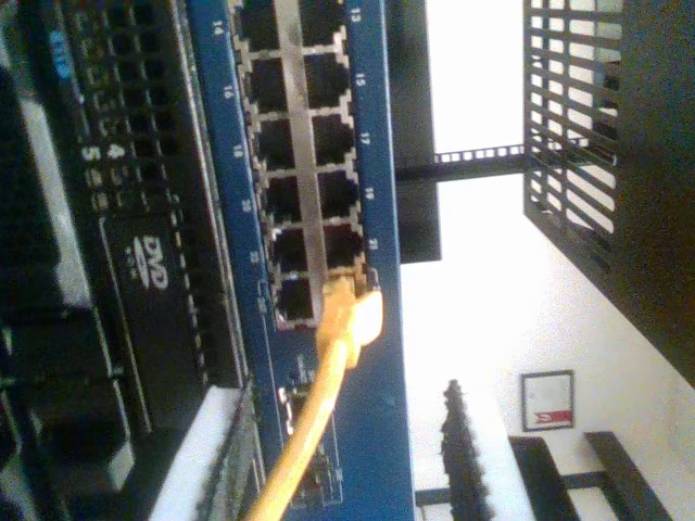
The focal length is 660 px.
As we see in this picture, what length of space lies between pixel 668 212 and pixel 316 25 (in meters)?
0.245

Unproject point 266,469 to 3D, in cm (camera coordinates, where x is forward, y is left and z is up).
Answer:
(19.4, 2.6, -6.2)

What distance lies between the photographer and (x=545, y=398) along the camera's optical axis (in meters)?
3.071

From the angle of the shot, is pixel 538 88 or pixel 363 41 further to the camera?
pixel 538 88

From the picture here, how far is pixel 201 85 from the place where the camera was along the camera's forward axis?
0.152 meters

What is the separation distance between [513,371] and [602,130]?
272.7cm

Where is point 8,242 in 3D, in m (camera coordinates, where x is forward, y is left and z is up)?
(0.148, 0.077, 0.003)

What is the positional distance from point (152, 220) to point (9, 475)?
0.253ft

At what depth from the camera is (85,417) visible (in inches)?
6.71

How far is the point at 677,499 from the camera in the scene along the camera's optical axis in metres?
2.832

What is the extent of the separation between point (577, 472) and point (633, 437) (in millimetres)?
336

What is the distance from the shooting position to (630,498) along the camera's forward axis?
277.0cm

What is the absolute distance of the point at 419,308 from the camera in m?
2.927

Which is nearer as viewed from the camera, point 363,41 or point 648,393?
point 363,41

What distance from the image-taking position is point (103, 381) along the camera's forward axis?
0.167 m

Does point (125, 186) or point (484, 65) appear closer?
point (125, 186)

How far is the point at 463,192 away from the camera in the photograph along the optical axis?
278.9cm
